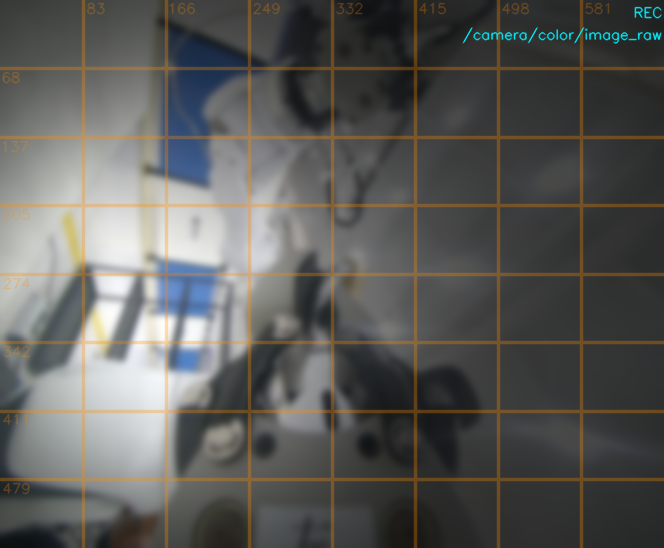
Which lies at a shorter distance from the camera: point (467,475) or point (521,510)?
point (521,510)

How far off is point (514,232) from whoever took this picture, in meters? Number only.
4.39

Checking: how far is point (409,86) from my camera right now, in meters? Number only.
0.19

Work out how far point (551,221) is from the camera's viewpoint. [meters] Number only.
3.84

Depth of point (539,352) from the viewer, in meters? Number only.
3.51

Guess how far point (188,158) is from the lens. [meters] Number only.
2.89

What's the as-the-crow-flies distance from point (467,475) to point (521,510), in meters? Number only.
1.02

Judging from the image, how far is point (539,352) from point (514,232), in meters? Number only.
2.15

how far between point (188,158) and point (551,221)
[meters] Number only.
5.44

